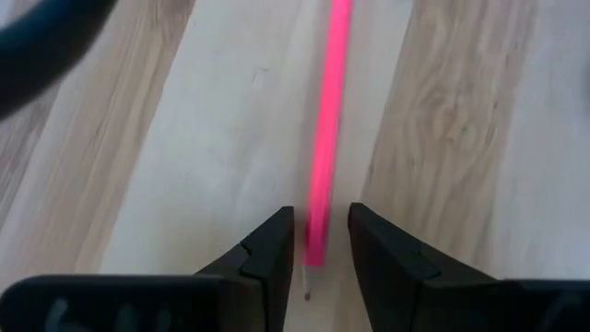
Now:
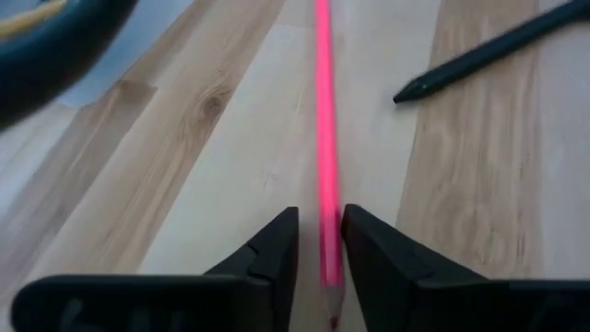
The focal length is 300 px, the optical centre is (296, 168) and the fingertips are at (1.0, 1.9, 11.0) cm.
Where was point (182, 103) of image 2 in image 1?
out of view
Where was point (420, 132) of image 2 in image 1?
[414, 22]
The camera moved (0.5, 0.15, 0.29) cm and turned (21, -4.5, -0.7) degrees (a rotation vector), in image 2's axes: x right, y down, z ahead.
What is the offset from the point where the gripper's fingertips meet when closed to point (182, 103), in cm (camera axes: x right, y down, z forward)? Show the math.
Same point in image 1: out of view, so can't triangulate
Depth by eye ≈ 13.2 cm
Right of the camera = (x − centre x) × depth / focal length = (182 − 296) × 13.2 / 300 = -5.0 cm
Down from the camera = (y − centre y) × depth / focal length = (103 − 168) × 13.2 / 300 = -2.9 cm
From the fingertips = (right, down, depth) − fingertips = (-5.0, -2.9, 13.2) − (1.0, 1.9, 11.0) = (-6.0, -4.8, 2.2) cm
Between the fingers? no
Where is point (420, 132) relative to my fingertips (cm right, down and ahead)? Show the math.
Same point in image 1: (414, 22)
Lens distortion: small
Without the rotation = (414, 22) rotated by (-21, 4.5, 0.7) degrees = (430, 141)
Disparity in x = 430 − 420 = 10 px
Pixels from centre = 430 − 296 = 134 px
Depth = (focal length × move right − pixels from centre × move ahead) / disparity = (300 × 0.5 − 134 × 0.29) / 10 = (150 − 38.86) / 10 = 111.14 / 10 = 11.1 cm
Right of the camera = (x − centre x) × depth / focal length = (420 − 296) × 11.1 / 300 = 4.6 cm
Down from the camera = (y − centre y) × depth / focal length = (132 − 168) × 11.1 / 300 = -1.3 cm
From the fingertips = (right, down, depth) − fingertips = (4.6, -1.3, 11.1) − (1.0, 1.9, 11.0) = (3.6, -3.2, 0.1) cm
Between the fingers? no
